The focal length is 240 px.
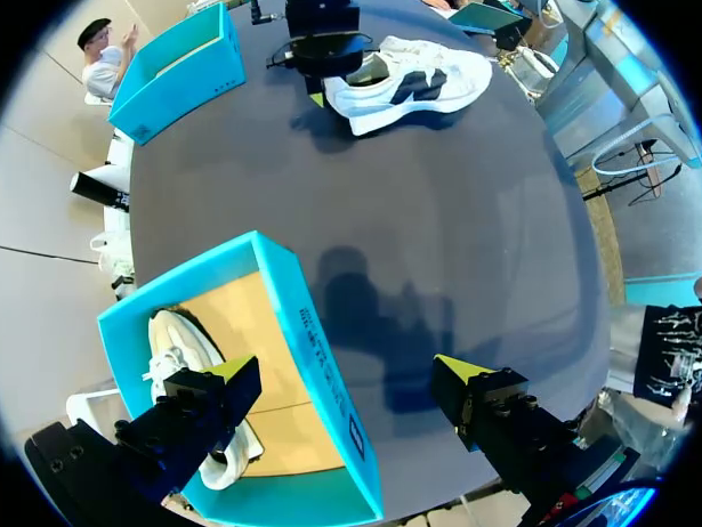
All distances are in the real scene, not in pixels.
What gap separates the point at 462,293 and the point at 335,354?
209mm

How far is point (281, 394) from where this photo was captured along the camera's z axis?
316 mm

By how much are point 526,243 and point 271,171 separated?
0.452m

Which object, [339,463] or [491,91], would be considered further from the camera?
[491,91]

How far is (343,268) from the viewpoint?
1.111 ft

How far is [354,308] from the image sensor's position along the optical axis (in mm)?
333

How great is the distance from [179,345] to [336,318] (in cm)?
23.2

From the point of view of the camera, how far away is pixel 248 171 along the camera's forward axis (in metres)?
0.354

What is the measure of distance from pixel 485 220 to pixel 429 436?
370mm

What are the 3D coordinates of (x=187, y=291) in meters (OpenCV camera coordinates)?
(-0.225, 0.038, 0.277)

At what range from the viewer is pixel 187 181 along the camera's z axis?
0.353 meters

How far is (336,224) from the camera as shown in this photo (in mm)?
345

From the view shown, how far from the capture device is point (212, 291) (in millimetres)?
330

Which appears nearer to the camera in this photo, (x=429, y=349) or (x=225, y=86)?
(x=429, y=349)

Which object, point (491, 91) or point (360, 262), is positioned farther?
point (491, 91)

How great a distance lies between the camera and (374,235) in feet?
1.126

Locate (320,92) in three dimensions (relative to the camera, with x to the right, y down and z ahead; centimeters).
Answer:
(-4.2, -24.0, 27.6)

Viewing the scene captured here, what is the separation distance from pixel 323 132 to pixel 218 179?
0.196m

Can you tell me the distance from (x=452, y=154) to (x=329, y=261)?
277 millimetres

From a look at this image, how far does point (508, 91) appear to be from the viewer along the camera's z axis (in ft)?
1.246

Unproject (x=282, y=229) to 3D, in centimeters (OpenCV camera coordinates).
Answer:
(-10.1, -5.0, 34.4)
